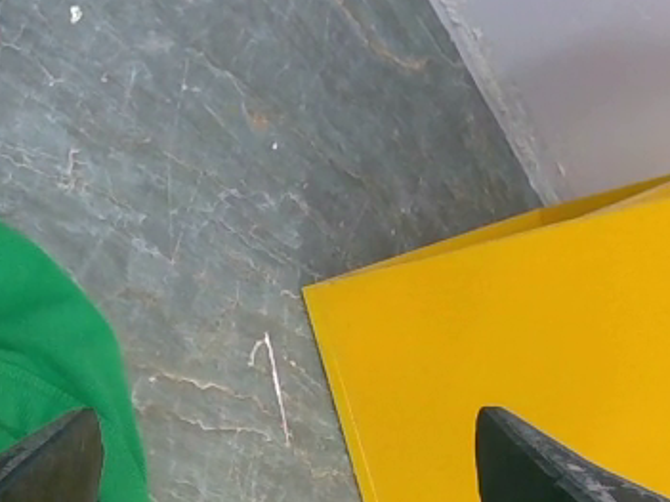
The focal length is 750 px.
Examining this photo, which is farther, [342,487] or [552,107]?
[552,107]

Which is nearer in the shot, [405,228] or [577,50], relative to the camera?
[405,228]

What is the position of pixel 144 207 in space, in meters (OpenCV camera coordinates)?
(-0.102, -0.023, 0.398)

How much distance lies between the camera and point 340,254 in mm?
510

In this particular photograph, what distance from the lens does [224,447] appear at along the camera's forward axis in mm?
401

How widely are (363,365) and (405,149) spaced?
0.686 feet

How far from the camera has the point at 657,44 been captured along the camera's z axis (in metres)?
0.636

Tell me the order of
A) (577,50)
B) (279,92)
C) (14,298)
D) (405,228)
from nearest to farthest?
1. (14,298)
2. (279,92)
3. (405,228)
4. (577,50)

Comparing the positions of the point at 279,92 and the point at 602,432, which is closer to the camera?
the point at 602,432

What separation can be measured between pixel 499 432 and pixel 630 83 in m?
0.604

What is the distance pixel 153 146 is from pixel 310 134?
13.3 cm

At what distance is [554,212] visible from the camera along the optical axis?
28.18 inches

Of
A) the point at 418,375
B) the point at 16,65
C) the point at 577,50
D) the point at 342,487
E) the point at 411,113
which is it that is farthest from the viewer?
the point at 577,50

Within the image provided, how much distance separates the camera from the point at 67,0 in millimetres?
391

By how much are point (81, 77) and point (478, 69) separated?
0.414m

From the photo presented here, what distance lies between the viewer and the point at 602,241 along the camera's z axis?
35.2cm

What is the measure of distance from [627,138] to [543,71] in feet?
0.318

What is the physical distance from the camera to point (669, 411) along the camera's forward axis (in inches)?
13.56

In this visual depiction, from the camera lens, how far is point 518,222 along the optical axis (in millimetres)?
689

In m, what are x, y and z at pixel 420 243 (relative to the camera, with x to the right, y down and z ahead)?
(0.066, -0.005, 0.587)

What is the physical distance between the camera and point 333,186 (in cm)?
52.1

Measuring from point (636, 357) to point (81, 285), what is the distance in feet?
0.874

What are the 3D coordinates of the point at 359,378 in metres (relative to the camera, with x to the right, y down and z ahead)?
(0.015, 0.079, 0.457)
